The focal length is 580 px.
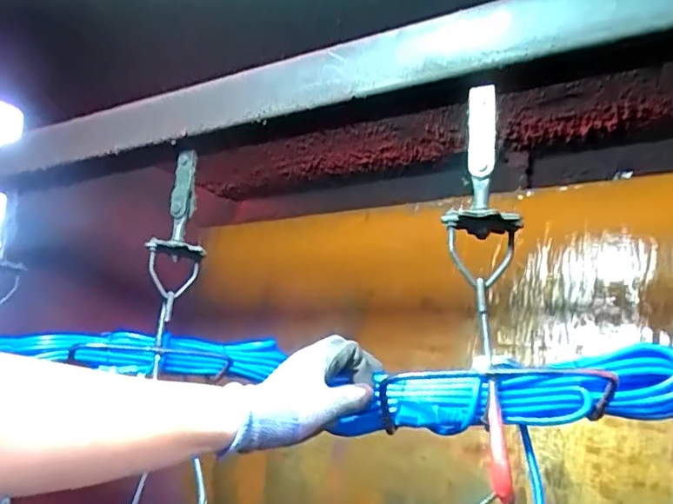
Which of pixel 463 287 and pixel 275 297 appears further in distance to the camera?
pixel 275 297

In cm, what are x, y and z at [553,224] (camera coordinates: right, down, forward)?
(48.5, -6.1, 129.6)

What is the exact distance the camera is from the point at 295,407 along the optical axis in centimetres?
51.5

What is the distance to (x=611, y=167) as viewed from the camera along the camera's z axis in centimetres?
140.6

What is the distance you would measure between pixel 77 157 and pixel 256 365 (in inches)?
16.06

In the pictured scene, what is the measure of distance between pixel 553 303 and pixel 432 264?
0.283m

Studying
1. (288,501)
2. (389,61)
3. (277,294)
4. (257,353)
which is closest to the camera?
(389,61)

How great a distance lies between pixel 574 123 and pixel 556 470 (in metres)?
0.713

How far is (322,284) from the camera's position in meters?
1.604

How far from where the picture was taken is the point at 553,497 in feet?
3.758

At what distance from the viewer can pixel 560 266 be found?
47.51 inches

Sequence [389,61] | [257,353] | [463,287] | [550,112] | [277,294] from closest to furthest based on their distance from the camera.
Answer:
1. [389,61]
2. [257,353]
3. [550,112]
4. [463,287]
5. [277,294]

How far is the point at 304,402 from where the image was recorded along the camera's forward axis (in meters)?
0.519

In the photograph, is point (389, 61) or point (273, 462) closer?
point (389, 61)

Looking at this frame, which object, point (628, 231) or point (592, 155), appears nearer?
point (628, 231)

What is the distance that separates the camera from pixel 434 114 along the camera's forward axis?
3.975ft

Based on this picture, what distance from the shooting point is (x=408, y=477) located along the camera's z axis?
50.94 inches

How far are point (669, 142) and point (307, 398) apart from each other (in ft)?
3.704

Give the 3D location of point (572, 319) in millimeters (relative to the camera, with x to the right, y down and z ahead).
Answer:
(489, 140, 1203)

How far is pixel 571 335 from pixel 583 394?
73.3 centimetres

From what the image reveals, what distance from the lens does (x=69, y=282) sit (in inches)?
53.62

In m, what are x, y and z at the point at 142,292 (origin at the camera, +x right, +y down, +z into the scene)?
(-0.484, 0.101, 1.446)

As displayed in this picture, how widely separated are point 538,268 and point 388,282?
375 mm
